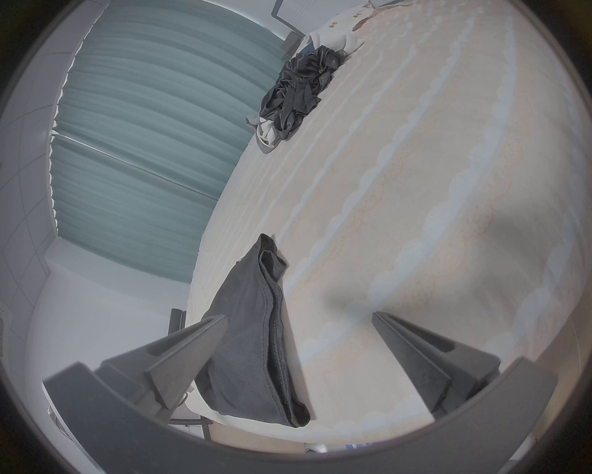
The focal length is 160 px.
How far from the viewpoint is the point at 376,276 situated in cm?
10.4

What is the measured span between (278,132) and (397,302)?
0.398m

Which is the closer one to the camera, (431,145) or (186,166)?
(431,145)

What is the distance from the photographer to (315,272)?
0.155 m

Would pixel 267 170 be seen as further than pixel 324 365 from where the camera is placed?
Yes

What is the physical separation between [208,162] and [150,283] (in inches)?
78.40

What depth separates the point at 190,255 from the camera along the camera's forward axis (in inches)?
78.30

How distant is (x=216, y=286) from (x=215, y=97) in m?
1.559

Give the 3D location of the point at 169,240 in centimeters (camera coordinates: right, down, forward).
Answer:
(-162.5, 3.7, 173.0)

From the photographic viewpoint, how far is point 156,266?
1874 millimetres

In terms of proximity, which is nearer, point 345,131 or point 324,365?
point 324,365

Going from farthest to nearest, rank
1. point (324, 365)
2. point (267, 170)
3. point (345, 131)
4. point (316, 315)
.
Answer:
1. point (267, 170)
2. point (345, 131)
3. point (316, 315)
4. point (324, 365)

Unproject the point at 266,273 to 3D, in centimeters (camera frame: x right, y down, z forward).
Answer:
(-3.6, 4.5, 19.5)

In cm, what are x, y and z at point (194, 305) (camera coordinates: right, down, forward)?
(-52.8, 35.6, 71.1)

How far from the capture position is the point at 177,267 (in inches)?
79.70

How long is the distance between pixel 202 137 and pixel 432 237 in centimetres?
174.9

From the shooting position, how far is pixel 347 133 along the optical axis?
183mm

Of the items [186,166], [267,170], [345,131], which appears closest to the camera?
[345,131]

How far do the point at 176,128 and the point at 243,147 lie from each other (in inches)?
26.30

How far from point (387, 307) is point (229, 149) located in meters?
1.713

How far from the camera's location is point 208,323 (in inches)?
2.92

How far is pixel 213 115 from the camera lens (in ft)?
3.686

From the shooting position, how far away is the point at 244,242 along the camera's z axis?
1.137 ft
